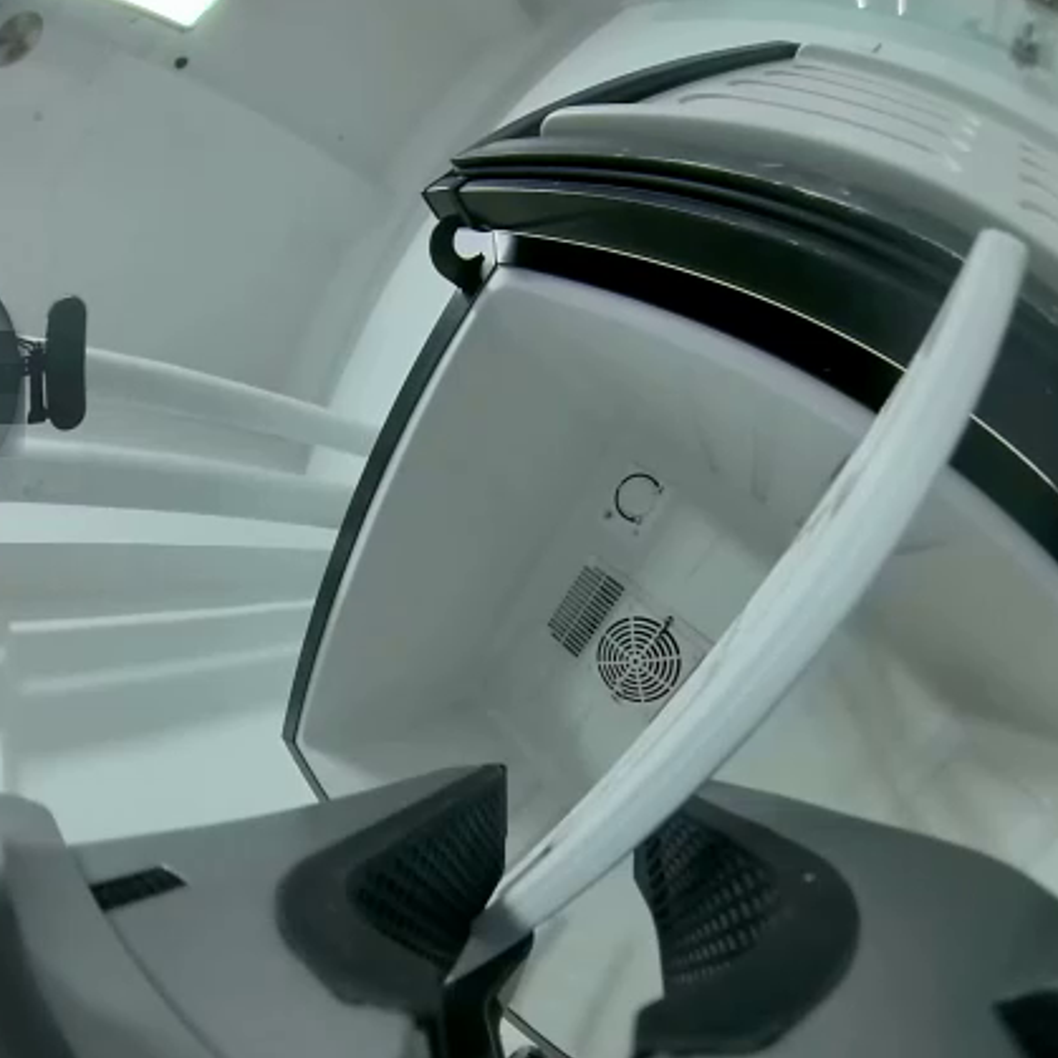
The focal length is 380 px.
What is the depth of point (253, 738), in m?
0.61
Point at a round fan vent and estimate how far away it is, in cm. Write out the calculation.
Pixel: (637, 652)
Endpoints: (638, 617), (638, 703)
Apparent size = 703 - 617 = 86 px
Actual size ≈ 8.1 cm
Depth = focal length × actual size / apparent size = 380 × 8.1 / 86 = 35.8 cm
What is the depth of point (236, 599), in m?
0.85
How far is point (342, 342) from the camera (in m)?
1.20
